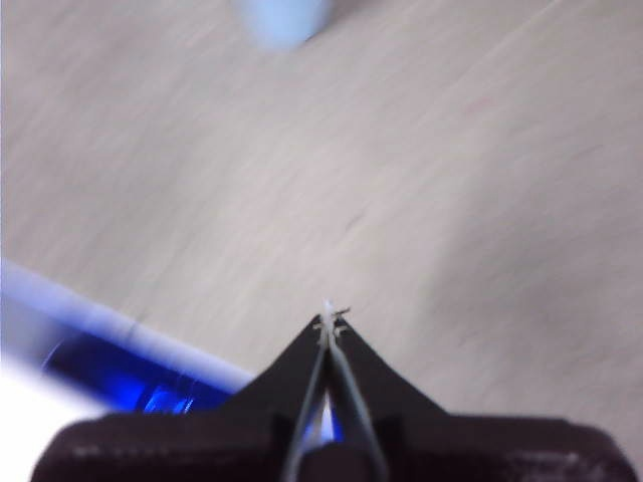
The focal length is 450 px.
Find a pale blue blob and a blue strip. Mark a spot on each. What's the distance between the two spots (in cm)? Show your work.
Pale blue blob: pixel (283, 20), depth ≈ 32.5 cm
Blue strip: pixel (111, 367), depth ≈ 29.8 cm
Offset in the image plane ≈ 26.5 cm
Depth offset = 32.5 - 29.8 = 2.7 cm
Total distance = √(offset in the image plane² + depth offset²) = √(26.5² + 2.7²) = 26.6 cm
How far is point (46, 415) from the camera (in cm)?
29.3
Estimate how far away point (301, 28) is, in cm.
34.3
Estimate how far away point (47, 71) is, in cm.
35.1
